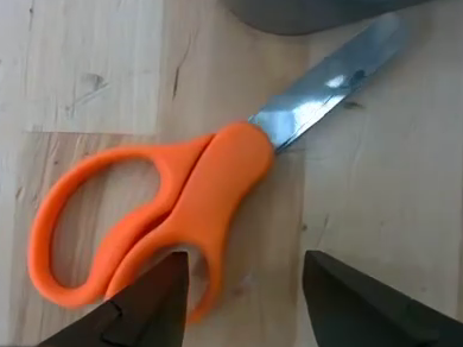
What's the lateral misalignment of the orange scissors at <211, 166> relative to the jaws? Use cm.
Roughly 1.1 cm to the left for the orange scissors at <211, 166>.
